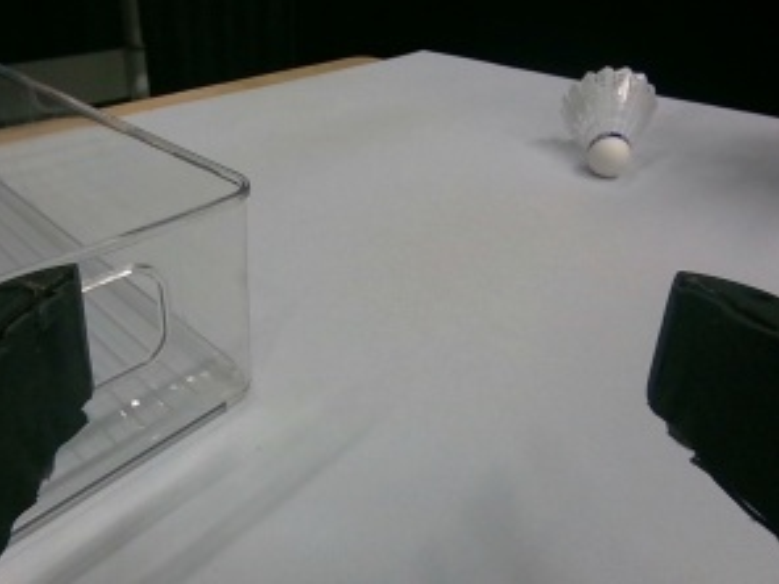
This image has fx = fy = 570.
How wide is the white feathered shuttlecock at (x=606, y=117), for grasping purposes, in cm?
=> 5.8
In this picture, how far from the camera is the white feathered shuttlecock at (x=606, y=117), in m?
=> 0.392
